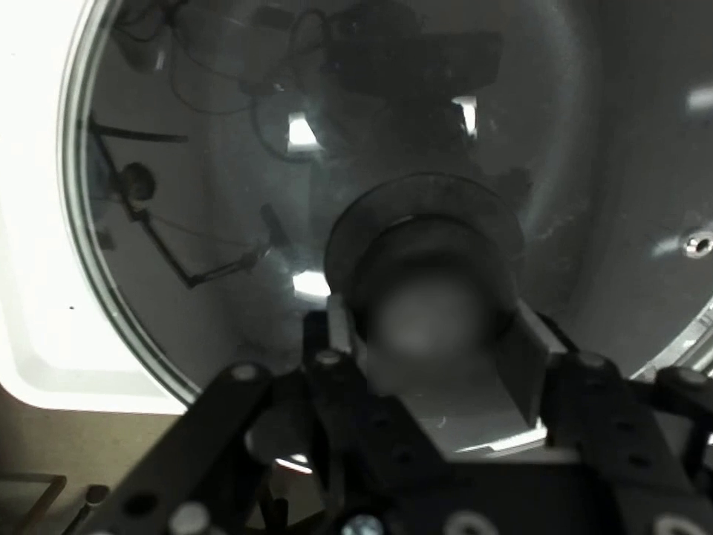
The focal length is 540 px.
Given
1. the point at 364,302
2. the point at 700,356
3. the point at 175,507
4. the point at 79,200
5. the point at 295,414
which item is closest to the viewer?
the point at 175,507

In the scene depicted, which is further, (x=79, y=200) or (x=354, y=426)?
(x=79, y=200)

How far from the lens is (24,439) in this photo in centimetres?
143.6

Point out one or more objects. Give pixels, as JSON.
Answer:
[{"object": "lid", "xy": [216, 216]}]

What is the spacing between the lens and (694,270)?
23.7 centimetres

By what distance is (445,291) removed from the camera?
153mm

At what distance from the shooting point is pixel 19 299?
33.6 cm

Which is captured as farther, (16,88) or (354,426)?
(16,88)

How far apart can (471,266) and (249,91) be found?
7.55 inches

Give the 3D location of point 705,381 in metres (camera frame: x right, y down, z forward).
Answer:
(0.075, 0.025, 0.122)

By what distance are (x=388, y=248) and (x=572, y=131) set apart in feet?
0.59

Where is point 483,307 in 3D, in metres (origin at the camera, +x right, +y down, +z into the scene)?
(0.035, 0.011, 0.155)

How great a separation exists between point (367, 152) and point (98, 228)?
0.15 metres

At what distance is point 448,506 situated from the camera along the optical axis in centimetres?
7.6

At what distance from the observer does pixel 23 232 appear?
1.043 feet

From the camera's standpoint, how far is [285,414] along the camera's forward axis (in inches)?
4.51

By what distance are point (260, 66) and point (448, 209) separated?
6.76 inches

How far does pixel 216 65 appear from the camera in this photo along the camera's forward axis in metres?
0.28
